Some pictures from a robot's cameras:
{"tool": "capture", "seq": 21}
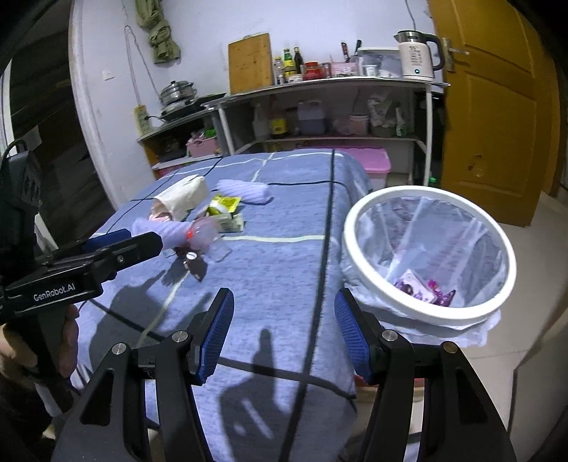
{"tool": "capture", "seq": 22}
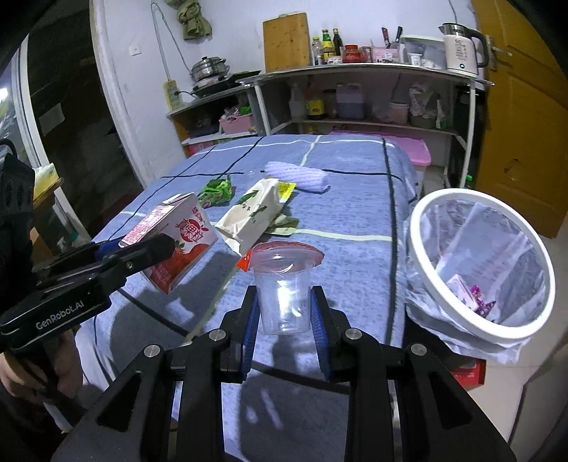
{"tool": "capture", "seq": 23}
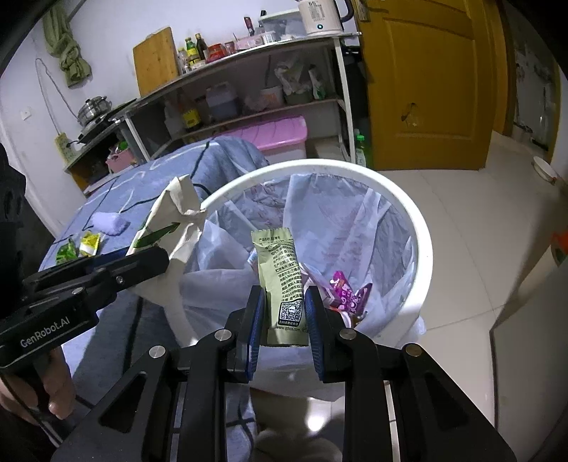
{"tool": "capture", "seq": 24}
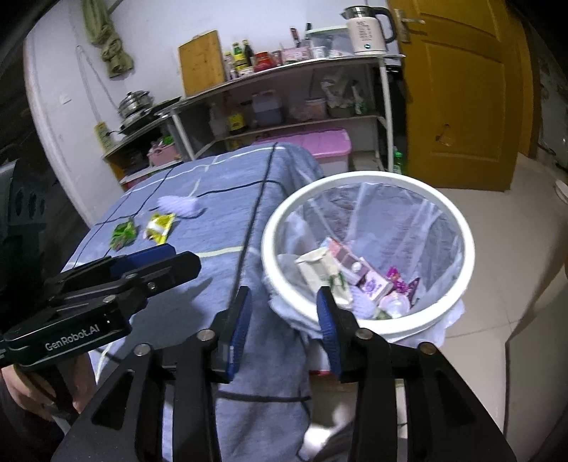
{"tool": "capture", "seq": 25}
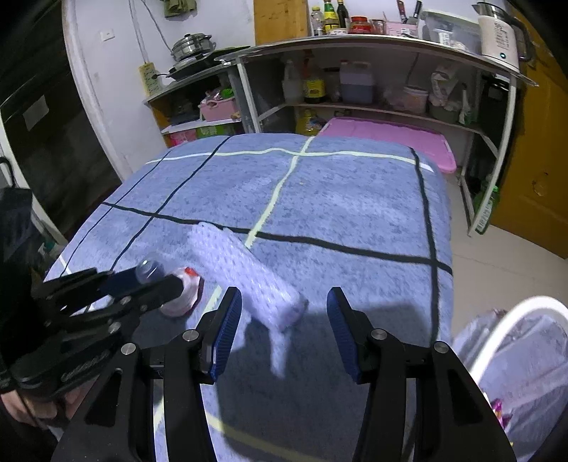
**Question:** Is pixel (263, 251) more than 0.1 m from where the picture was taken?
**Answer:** Yes.

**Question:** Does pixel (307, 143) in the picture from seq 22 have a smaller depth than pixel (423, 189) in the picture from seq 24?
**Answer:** No.

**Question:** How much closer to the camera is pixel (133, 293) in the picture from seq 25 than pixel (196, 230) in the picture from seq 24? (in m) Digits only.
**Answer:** 0.185

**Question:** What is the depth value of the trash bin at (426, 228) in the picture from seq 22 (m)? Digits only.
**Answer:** 0.248

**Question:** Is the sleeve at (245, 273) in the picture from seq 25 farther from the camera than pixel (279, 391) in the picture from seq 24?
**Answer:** No.

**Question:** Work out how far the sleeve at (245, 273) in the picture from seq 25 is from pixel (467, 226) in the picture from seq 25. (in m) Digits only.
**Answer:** 1.053

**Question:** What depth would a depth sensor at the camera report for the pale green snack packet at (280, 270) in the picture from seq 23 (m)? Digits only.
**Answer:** 0.126

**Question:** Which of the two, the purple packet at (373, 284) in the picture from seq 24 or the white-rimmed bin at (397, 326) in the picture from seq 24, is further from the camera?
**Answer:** purple packet

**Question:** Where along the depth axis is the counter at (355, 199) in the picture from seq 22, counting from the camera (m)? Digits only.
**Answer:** 0.274

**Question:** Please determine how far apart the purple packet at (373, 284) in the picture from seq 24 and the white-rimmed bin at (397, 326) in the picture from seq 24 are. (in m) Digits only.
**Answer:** 0.161

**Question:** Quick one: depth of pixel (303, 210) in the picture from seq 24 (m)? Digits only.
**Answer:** 0.304

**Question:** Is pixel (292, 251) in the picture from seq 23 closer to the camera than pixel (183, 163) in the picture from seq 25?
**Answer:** Yes.

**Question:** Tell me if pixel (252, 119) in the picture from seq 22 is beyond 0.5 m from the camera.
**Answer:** Yes.

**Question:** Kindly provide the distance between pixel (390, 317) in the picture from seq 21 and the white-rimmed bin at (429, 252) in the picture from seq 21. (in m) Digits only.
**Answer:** 0.207

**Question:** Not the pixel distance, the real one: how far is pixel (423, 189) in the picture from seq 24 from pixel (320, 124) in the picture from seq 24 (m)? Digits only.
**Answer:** 1.028

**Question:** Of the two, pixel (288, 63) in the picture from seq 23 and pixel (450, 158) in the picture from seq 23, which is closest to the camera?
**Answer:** pixel (288, 63) in the picture from seq 23

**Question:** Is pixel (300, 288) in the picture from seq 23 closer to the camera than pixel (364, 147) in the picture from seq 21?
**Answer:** Yes.

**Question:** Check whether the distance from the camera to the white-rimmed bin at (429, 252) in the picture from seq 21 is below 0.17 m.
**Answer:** No.

